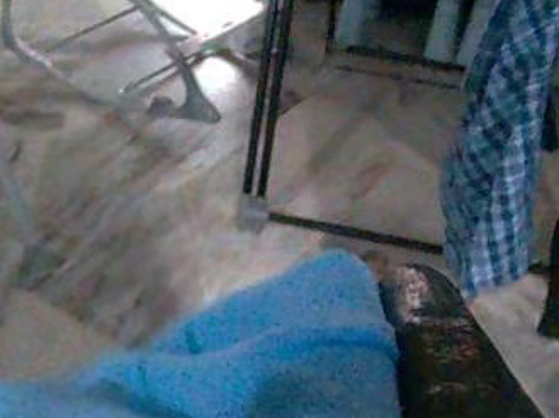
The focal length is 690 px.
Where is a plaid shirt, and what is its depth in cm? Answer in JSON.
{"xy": [513, 79], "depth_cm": 70.8}
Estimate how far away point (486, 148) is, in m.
0.757
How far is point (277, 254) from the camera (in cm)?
122.2
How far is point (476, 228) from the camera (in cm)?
78.4
